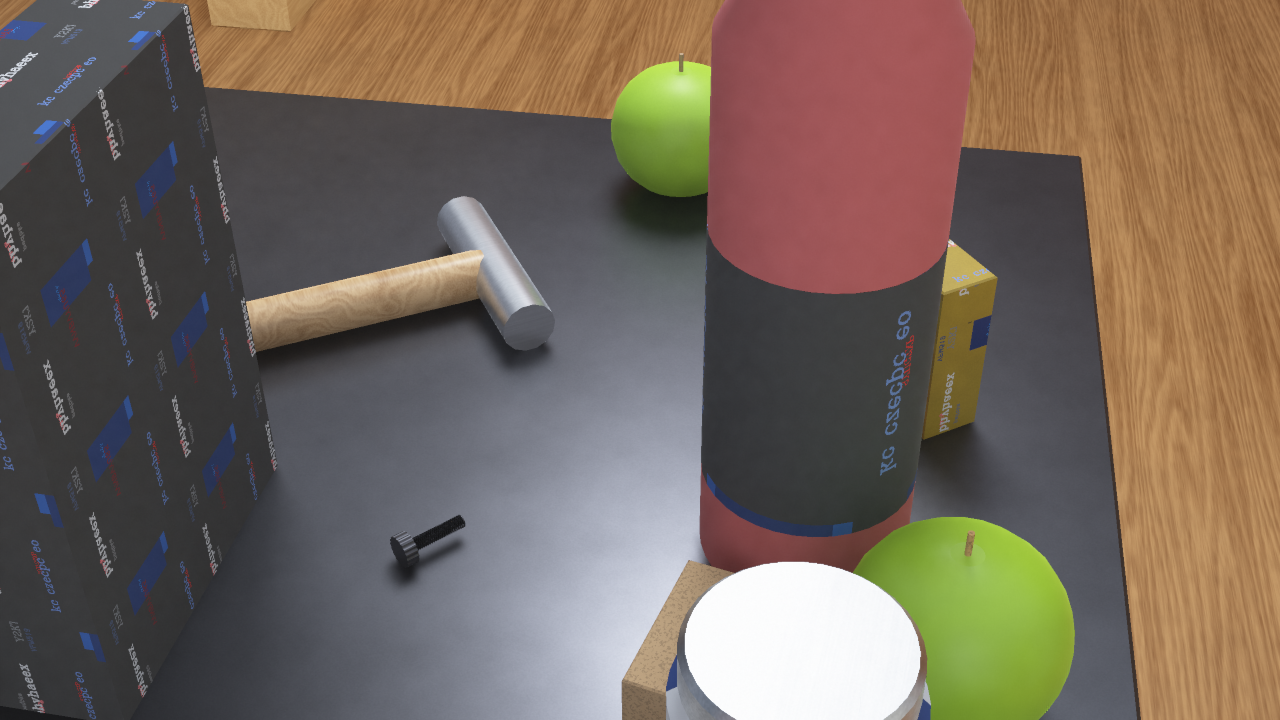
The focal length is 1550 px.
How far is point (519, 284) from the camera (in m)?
0.77
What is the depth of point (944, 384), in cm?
69.4
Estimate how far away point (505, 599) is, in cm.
63.1
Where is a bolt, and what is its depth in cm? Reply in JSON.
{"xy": [411, 546], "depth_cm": 63.8}
